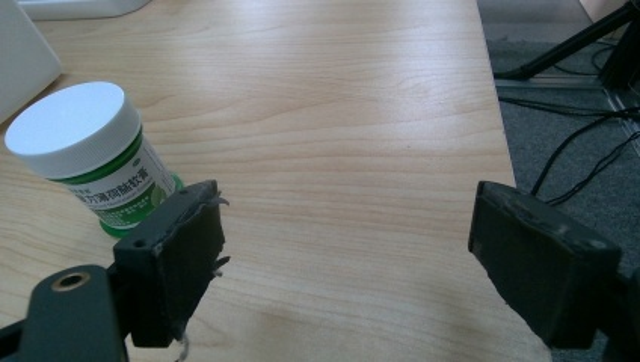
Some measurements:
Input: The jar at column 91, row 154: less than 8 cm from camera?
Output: No.
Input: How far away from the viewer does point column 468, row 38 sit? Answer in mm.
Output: 220
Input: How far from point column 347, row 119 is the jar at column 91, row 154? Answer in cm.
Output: 12
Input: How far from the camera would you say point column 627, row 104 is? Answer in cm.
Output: 116
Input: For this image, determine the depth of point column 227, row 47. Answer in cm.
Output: 25
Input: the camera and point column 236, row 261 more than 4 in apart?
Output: Yes.
